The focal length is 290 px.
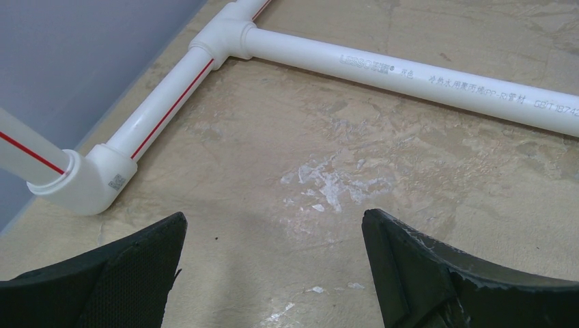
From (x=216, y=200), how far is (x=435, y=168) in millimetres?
157

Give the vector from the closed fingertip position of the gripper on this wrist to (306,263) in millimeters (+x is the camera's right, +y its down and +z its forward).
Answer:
(15, 35, 33)

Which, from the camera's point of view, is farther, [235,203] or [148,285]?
[235,203]

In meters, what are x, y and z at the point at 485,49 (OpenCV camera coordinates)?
(0.172, -0.105, 0.260)

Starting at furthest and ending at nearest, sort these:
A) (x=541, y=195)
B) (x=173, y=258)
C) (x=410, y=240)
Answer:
1. (x=541, y=195)
2. (x=173, y=258)
3. (x=410, y=240)

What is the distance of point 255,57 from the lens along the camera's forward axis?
0.290 m

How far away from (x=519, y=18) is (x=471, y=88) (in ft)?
0.472

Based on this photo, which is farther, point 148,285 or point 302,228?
point 302,228

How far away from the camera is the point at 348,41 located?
28.8cm

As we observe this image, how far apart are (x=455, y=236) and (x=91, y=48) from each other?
1.168ft

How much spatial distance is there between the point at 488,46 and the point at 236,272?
286mm

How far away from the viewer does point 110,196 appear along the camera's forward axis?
0.683ft

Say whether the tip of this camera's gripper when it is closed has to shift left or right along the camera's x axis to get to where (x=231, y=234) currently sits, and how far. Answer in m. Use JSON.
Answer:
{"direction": "left", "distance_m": 0.034}

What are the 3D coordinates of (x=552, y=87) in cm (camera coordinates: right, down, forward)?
(20.5, -6.2, 22.9)

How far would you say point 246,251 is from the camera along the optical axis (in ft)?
0.621

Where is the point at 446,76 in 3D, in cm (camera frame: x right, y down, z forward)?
(11.1, -6.6, 21.1)

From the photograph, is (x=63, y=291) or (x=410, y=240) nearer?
(x=63, y=291)

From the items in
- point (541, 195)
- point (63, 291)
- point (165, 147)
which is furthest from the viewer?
point (165, 147)

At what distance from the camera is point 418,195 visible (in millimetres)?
195

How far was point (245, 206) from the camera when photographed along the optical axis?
0.207m

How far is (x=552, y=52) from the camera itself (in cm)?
24.9

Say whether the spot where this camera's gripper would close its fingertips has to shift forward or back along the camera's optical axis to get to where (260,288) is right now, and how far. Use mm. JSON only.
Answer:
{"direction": "forward", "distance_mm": 28}

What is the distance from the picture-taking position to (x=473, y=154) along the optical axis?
0.679ft

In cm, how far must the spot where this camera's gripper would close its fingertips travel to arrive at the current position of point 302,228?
4.9

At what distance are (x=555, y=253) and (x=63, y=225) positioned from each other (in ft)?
1.068

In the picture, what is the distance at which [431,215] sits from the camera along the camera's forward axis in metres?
0.187

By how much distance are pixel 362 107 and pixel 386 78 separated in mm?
29
